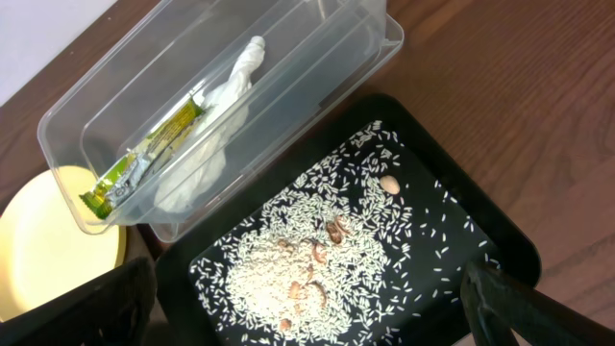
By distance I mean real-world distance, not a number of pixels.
Query: How far is it from the spot at pixel (397, 309) over to the spot at pixel (490, 75)? Round it.
Result: about 22 cm
Query: is the spot at pixel (529, 89) closer than 59 cm to the camera
True or false?
Result: true
Query: What depth would a depth sensor at the camera report for the spot at pixel (397, 309)? Round it.
Result: about 26 cm
